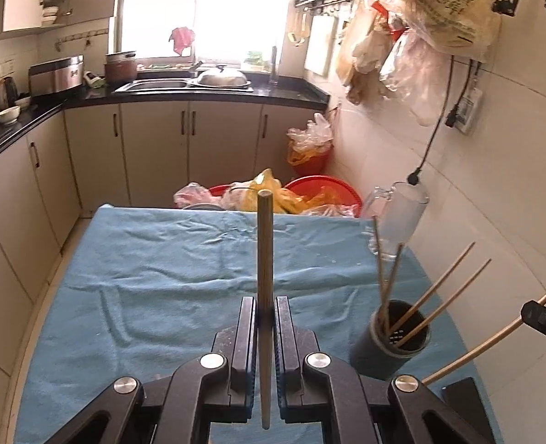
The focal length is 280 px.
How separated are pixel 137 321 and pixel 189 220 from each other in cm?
25.6

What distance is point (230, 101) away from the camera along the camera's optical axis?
131.1 cm

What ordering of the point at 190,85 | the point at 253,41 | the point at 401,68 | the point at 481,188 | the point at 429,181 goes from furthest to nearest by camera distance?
the point at 253,41, the point at 190,85, the point at 429,181, the point at 401,68, the point at 481,188

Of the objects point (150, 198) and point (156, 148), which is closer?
point (156, 148)

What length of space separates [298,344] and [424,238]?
74.6 cm

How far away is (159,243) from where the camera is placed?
1.623 ft

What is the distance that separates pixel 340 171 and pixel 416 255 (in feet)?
2.039

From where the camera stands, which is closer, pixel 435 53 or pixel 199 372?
pixel 199 372

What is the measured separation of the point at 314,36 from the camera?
1.427 m

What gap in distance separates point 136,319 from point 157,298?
5.0 cm

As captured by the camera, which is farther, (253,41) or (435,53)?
(253,41)

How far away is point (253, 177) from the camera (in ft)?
5.226

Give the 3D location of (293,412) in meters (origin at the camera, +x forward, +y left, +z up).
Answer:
(0.063, -0.006, -0.051)

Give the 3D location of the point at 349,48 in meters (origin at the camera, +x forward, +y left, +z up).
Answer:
(0.948, -0.309, 0.696)

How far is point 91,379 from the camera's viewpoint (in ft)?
0.869

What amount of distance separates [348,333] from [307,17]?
1772 mm

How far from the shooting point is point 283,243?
552 mm

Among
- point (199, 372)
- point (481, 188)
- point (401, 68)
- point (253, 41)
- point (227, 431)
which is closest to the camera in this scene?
point (199, 372)

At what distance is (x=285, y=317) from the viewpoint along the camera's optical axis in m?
0.103

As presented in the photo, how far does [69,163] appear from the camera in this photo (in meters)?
1.301

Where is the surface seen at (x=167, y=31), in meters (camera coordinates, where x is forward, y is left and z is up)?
(1.505, 0.706, 1.308)

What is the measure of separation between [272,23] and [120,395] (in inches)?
81.12

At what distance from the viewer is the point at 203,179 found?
5.100 feet
